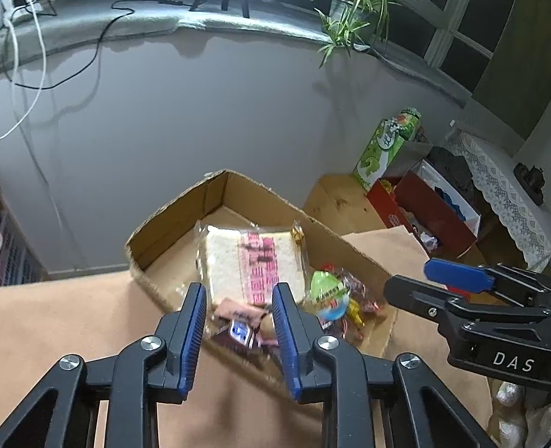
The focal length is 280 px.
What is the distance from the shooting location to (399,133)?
2.500 ft

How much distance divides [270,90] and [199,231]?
0.456 m

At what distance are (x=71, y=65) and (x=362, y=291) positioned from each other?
60.3 cm

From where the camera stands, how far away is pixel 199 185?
0.295 metres

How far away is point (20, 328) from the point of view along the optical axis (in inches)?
6.94

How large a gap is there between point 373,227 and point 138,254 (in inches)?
28.57

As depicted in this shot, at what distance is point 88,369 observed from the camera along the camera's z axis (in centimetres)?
6.0

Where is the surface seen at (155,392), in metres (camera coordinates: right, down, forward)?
(-0.032, 0.047, 0.061)

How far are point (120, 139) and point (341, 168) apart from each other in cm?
70.3

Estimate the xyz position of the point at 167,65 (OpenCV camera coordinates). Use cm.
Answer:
(-20.2, -31.2, 44.4)

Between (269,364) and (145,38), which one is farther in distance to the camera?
(145,38)

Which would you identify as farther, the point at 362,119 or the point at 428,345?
the point at 362,119

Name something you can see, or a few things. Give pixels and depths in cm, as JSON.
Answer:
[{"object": "green carton", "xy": [383, 147], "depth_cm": 82.6}, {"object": "green-lidded jelly cup", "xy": [327, 290], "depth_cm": 27.0}, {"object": "tan cloth-covered table", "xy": [21, 348], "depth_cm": 16.5}, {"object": "open cardboard box", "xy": [173, 209], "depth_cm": 27.3}, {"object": "plant", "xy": [352, 8], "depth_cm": 44.7}]

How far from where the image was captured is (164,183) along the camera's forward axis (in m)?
0.675

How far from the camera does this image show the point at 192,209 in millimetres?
307

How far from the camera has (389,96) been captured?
28.80 inches

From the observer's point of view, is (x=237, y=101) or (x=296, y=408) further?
(x=237, y=101)

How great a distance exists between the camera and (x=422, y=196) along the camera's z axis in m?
0.748
